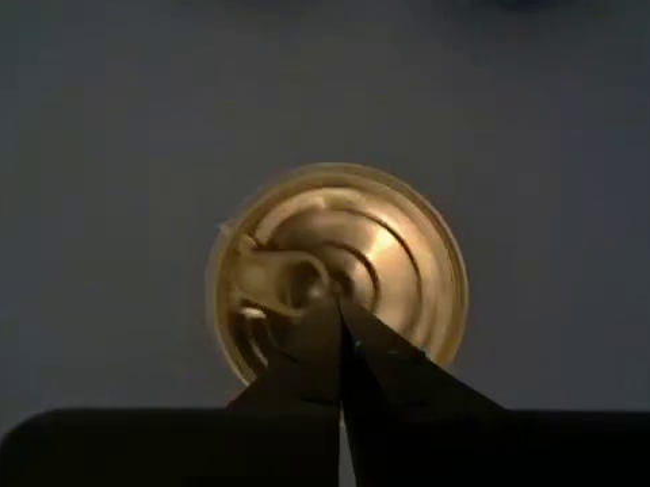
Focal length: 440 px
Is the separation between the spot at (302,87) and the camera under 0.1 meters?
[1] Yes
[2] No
2

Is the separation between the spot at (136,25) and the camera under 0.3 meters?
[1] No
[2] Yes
2

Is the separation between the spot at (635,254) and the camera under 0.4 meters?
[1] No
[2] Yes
2

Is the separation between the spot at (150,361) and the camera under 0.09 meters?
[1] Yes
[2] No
2

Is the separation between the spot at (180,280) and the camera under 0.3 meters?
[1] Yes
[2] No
1

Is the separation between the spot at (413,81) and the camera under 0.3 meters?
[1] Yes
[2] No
1

